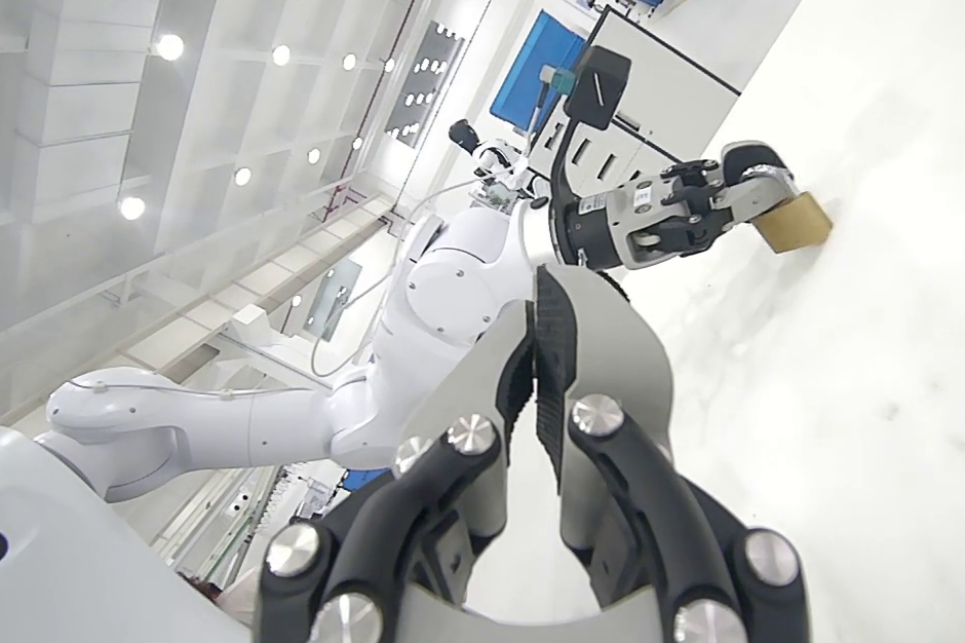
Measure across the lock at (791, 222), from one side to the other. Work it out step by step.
True span ≈ 3.0 cm
Opposite edges: (781, 204), (805, 248)
Span in pixels = sqrt((805 - 781)^2 + (248 - 204)^2) = 50 px
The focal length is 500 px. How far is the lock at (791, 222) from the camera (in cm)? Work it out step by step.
Distance from the camera = focal length * true span / span in pixels = 500 * 3.0 / 50 = 30.0 cm
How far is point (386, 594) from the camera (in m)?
0.06
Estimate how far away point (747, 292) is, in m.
0.34
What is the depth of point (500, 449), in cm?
8.5
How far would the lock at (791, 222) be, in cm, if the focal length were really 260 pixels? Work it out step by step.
Distance from the camera = focal length * true span / span in pixels = 260 * 3.0 / 50 = 15.6 cm
